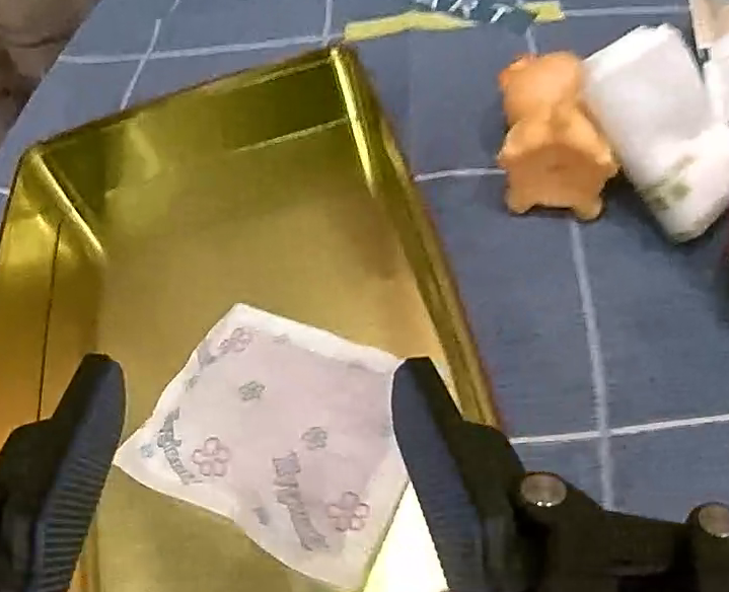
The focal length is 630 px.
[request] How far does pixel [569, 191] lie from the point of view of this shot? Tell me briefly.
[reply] Along the camera's viewing axis, pixel [569, 191] is 9.7 inches out.
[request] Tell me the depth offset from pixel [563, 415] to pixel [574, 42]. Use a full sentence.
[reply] The depth of pixel [574, 42] minus the depth of pixel [563, 415] comes out to 4.3 inches.
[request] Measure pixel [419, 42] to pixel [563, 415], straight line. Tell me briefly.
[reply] The estimated distance from pixel [563, 415] to pixel [419, 42] is 9.1 inches.
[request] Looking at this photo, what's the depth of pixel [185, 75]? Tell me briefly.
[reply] The range from the camera to pixel [185, 75] is 14.1 inches.
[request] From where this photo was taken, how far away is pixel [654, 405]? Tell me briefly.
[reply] Along the camera's viewing axis, pixel [654, 405] is 8.0 inches out.
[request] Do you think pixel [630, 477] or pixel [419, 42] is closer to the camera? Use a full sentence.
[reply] Comparing pixel [630, 477] and pixel [419, 42], the smaller distance from the camera belongs to pixel [630, 477].
